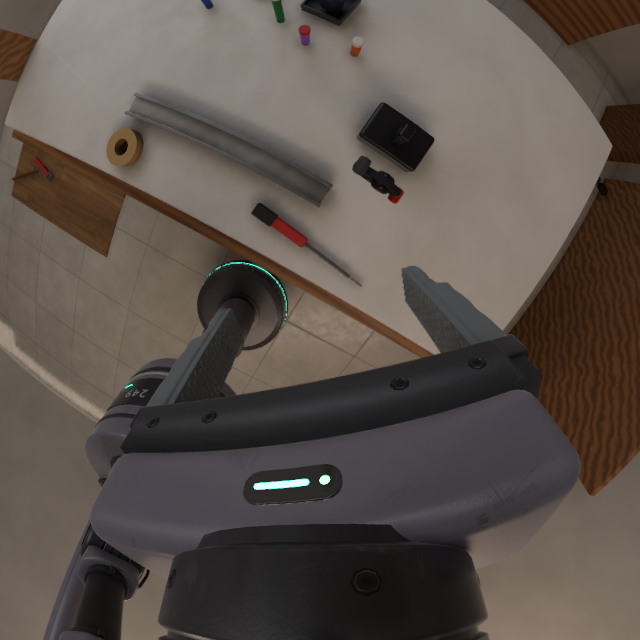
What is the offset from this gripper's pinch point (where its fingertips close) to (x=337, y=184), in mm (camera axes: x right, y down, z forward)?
(37, -267, 369)

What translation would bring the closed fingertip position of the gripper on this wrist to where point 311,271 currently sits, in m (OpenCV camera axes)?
(-0.018, -0.097, 0.450)

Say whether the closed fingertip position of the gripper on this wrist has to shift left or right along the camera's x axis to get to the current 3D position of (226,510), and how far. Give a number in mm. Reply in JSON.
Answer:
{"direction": "left", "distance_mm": 16}

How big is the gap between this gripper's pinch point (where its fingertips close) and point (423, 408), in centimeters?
13.3

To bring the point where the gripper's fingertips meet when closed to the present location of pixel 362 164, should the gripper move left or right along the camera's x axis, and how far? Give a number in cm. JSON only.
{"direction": "right", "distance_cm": 6.3}

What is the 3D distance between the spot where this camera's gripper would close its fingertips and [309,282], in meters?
0.53

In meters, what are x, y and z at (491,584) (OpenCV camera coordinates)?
(1.122, 1.731, 1.108)

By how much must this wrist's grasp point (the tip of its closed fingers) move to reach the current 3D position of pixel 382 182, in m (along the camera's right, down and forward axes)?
(0.094, -0.195, 0.211)

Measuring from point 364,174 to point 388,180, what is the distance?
0.05 m

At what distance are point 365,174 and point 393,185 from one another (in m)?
0.05

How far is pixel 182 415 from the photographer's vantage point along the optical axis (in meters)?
0.07

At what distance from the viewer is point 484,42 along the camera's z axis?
38.1cm

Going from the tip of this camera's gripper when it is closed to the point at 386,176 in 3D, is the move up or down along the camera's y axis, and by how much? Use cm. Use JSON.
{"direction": "up", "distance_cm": 21.2}

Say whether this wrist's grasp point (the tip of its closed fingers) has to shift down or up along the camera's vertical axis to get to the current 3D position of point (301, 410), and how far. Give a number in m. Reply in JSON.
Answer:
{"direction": "down", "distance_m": 0.032}

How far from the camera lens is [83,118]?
1.426 feet

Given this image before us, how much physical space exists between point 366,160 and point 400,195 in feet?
0.36

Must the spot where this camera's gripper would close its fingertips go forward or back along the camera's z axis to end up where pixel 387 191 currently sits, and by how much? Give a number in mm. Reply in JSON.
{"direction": "forward", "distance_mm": 239}

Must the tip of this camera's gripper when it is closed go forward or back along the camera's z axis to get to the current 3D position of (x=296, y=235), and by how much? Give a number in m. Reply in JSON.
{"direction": "forward", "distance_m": 0.393}

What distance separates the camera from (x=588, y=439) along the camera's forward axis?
849 mm

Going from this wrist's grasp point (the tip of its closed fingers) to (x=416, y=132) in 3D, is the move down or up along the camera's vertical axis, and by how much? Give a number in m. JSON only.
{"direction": "up", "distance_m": 0.347}
